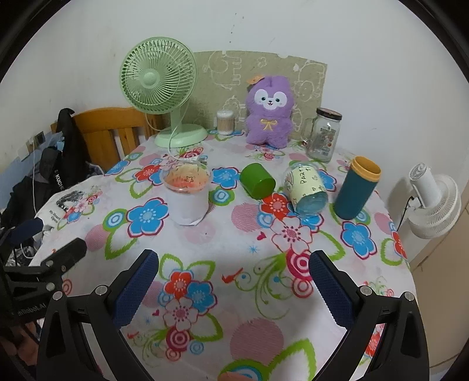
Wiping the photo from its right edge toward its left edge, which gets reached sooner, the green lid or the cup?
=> The cup
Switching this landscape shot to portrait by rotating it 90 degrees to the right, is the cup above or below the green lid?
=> Below
